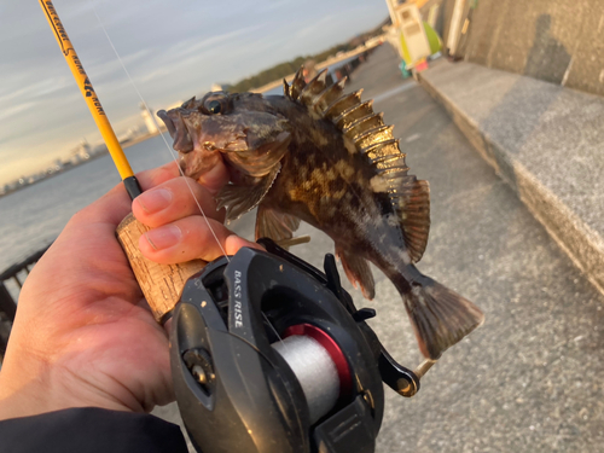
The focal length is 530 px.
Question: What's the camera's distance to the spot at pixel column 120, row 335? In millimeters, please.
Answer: 222 millimeters.

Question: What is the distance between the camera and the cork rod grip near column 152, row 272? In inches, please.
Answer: 8.7 inches.

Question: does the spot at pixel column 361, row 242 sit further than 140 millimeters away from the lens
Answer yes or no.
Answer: Yes.

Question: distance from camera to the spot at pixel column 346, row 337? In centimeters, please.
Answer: 16.2 centimeters.

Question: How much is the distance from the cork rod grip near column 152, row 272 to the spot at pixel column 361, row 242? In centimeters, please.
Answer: 9.6 centimeters.

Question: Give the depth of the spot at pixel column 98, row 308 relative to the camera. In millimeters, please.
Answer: 230 millimeters.

